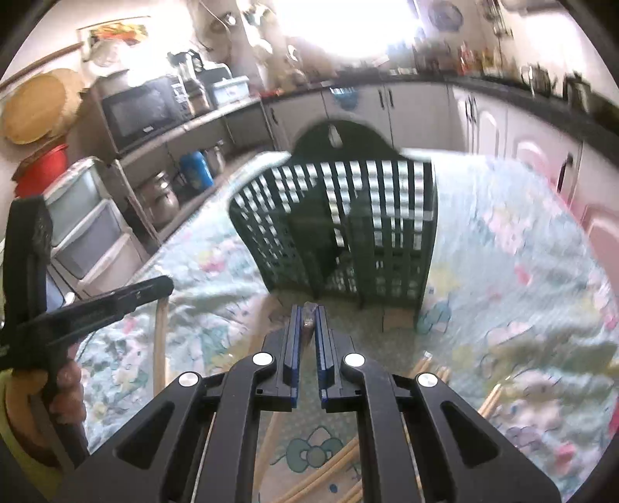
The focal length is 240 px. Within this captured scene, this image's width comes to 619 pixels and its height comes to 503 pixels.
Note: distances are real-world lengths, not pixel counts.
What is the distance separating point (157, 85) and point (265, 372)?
1207 mm

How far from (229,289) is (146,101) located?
3.222 feet

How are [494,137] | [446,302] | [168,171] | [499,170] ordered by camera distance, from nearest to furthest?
[446,302]
[499,170]
[494,137]
[168,171]

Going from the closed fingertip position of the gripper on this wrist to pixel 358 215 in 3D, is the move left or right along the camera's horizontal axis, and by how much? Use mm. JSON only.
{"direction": "right", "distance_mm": 35}

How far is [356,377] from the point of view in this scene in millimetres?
69

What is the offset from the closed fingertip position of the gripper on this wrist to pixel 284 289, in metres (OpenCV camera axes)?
(-0.027, 0.004, 0.144)

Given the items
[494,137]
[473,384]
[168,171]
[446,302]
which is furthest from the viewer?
[168,171]

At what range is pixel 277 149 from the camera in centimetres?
166.5

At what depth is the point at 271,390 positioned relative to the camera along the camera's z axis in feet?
0.213

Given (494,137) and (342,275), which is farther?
(494,137)

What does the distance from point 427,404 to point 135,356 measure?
0.339 meters

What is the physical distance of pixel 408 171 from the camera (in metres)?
0.186

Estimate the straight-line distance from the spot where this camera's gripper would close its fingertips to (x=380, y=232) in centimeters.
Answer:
8.2

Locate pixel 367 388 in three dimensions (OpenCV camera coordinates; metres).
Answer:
(0.018, 0.040, 0.061)

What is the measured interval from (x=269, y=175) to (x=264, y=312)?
15.2cm

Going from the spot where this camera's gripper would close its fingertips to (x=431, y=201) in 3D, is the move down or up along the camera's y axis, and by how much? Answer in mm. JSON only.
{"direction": "up", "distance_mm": 73}

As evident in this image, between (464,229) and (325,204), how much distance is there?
198 mm

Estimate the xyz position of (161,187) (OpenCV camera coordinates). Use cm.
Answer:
(-60.1, -27.5, 81.7)

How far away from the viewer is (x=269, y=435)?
0.503 ft

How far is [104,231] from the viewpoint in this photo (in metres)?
0.634

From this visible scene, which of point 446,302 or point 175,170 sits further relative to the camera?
point 175,170

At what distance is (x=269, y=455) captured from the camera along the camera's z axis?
13.9 centimetres

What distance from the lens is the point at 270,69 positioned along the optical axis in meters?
1.589

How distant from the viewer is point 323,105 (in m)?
1.351

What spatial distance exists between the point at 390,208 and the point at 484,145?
0.919m

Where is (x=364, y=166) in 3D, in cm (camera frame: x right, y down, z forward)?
(5.3, -8.1, 20.6)

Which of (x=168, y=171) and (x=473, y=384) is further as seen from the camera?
(x=168, y=171)
